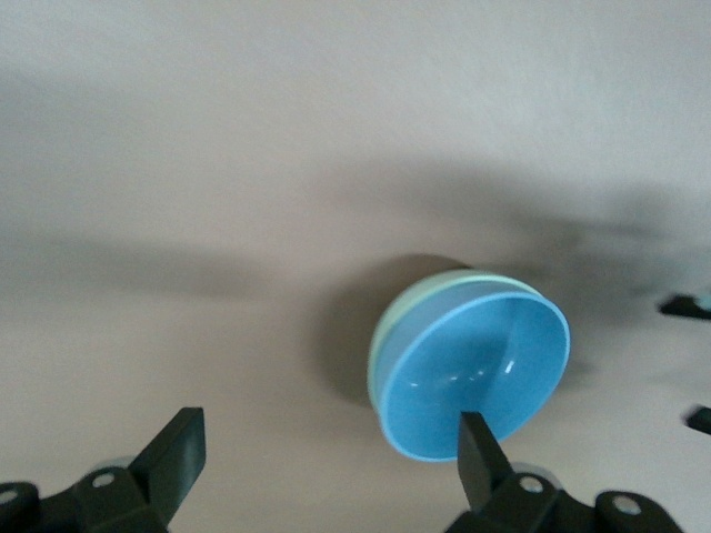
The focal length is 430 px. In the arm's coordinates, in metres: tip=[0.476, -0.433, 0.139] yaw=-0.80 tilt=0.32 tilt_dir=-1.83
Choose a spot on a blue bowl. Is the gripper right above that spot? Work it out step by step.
Blue bowl: at (482, 347)
Going straight down, the gripper lands at: (307, 288)
Error right in the picture ≈ 0.126 m
Error up in the picture ≈ -0.053 m
Picture right, in the arm's axes = (cos(yaw), sin(yaw)) = (cos(-0.80), sin(-0.80)) = (0.697, -0.717)
Picture up, in the arm's axes = (-sin(yaw), cos(yaw)) = (0.717, 0.697)
Move = error right × picture right + error up × picture up = 0.126 × (0.697, -0.717) + (-0.053) × (0.717, 0.697) = (0.050, -0.127) m
New position = tip + move = (0.476, -0.433) + (0.050, -0.127) = (0.526, -0.560) m
Distance to move = √(0.050² + (-0.127)²) = 0.136 m
Lined up (within 0.02 m)? 0.136 ≥ 0.02, so no
